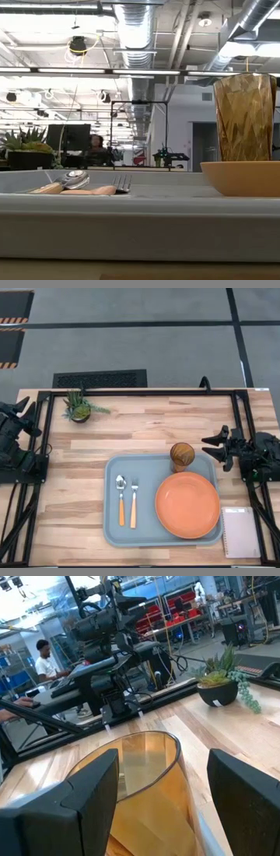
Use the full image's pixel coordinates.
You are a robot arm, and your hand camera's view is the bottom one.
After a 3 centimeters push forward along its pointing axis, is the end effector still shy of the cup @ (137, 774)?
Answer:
yes
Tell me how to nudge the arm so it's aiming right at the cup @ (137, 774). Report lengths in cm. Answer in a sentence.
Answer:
In the wrist camera view, aligning the jaws with the cup @ (137, 774) takes a move of 1.2 centimeters left and 5.6 centimeters down.
